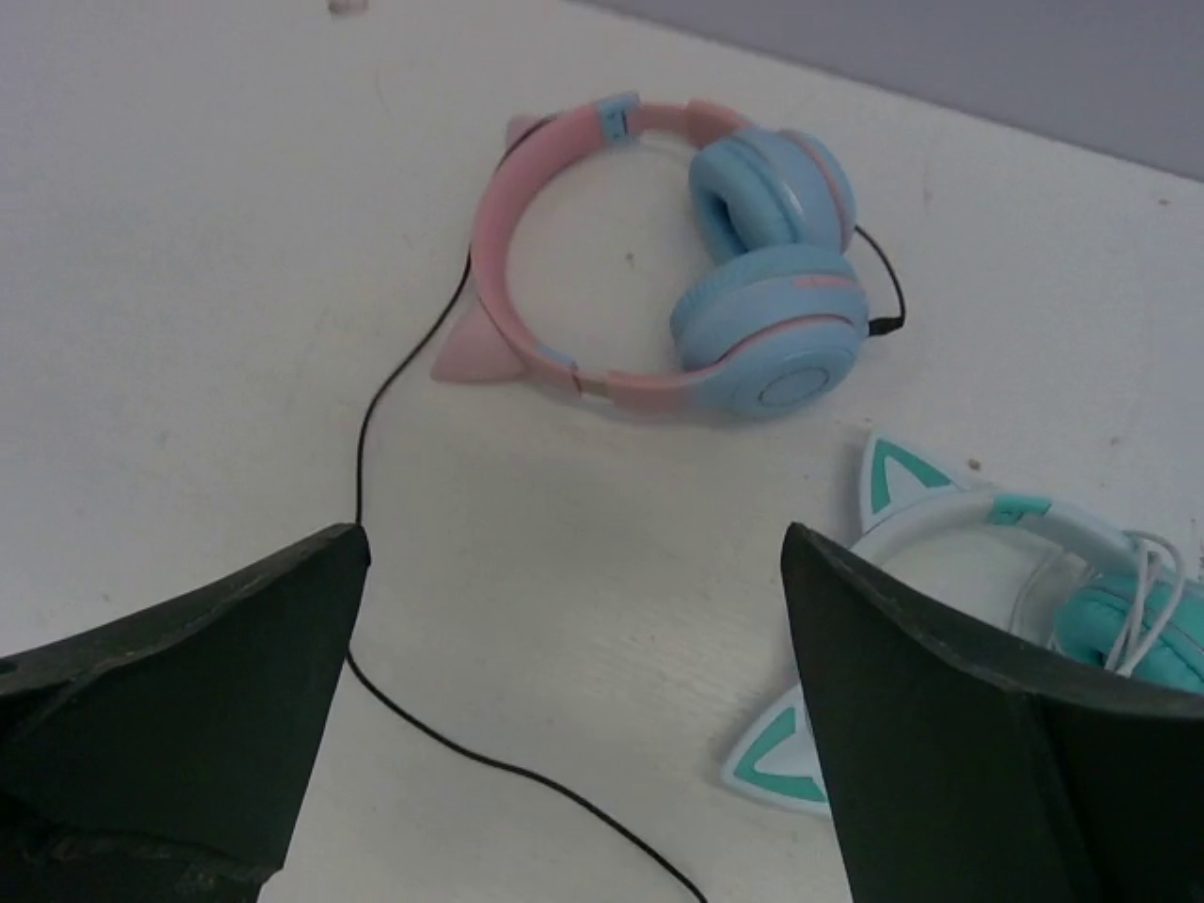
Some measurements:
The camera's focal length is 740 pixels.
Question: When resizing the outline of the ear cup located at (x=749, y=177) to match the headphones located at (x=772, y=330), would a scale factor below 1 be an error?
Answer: Yes

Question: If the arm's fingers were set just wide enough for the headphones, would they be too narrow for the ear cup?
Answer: No

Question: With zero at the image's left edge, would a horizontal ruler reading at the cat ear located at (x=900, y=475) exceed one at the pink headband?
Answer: Yes

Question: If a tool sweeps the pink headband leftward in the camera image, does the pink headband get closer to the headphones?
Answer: No

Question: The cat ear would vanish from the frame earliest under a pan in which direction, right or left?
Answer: Left

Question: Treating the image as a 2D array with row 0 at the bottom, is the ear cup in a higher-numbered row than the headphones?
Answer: Yes

